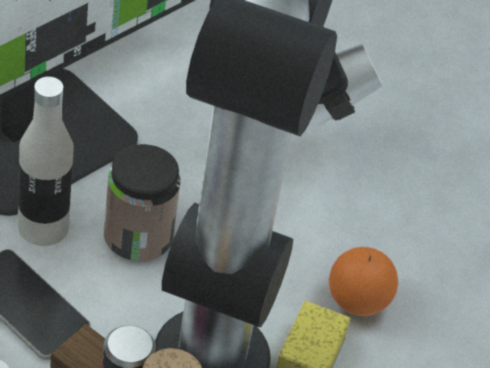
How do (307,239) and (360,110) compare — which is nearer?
(307,239)

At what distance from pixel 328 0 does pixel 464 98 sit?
0.499 metres

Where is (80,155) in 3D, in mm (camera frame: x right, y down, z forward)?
(-202, -35, 1953)

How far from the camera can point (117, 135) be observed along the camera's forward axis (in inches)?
78.10

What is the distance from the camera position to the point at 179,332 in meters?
1.759

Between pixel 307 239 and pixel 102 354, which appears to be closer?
pixel 102 354

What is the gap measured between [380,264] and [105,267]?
320 millimetres

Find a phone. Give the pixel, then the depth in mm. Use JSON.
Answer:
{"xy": [34, 307], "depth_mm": 1791}

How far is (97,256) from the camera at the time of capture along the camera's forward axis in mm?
1862

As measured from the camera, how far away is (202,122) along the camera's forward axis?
2031 mm

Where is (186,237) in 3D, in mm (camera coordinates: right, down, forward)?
(-59, 53, 1598)

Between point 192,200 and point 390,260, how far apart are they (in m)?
0.264

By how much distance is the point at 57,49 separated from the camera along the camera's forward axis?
6.165 feet

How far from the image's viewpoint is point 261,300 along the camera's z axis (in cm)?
158.4

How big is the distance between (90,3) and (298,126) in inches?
21.71

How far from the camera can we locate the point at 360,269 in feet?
5.914

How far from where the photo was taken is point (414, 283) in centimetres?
189.3

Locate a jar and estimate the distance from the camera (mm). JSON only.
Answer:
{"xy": [142, 202], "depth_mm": 1786}

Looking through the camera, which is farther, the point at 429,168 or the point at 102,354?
the point at 429,168
